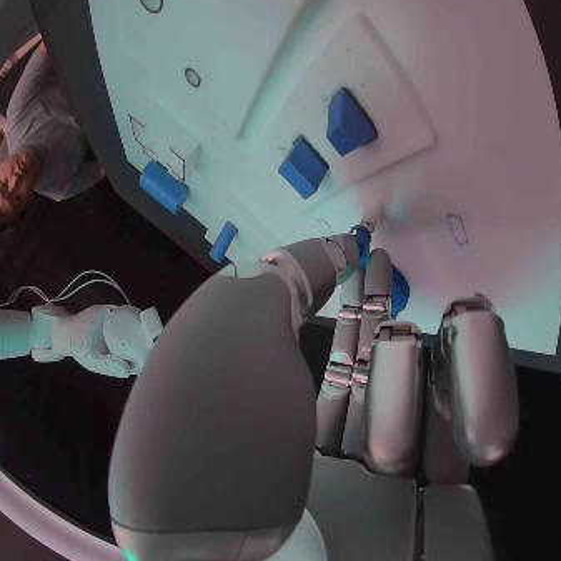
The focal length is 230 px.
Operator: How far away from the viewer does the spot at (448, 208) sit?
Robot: About 10.0 centimetres.
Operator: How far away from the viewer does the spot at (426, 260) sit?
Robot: About 13.6 centimetres.
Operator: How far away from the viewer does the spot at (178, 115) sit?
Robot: About 16.7 centimetres.
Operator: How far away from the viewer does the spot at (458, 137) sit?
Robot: About 7.2 centimetres.
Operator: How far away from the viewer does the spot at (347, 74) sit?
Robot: About 7.8 centimetres.
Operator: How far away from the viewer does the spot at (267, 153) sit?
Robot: About 14.6 centimetres.
